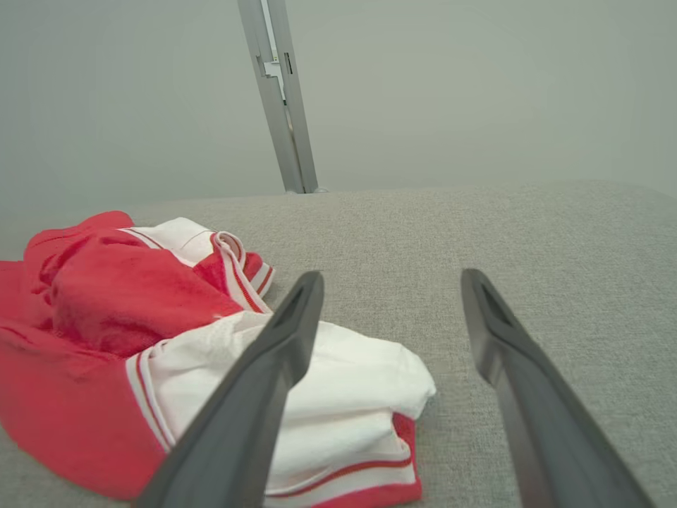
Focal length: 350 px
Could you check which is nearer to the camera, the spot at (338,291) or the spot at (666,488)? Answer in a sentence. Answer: The spot at (666,488) is closest.
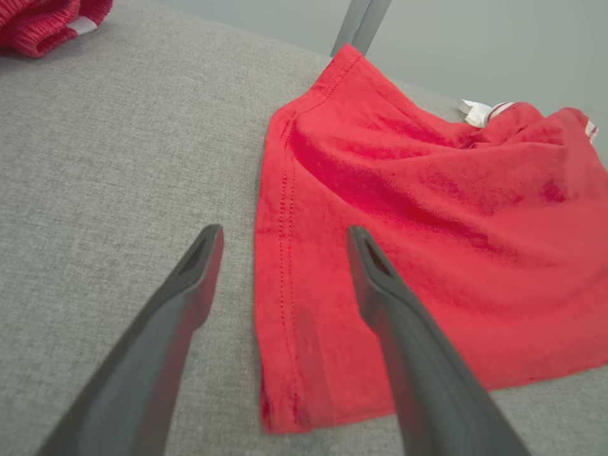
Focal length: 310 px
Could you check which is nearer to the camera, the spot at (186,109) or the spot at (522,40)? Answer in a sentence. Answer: The spot at (186,109) is closest.
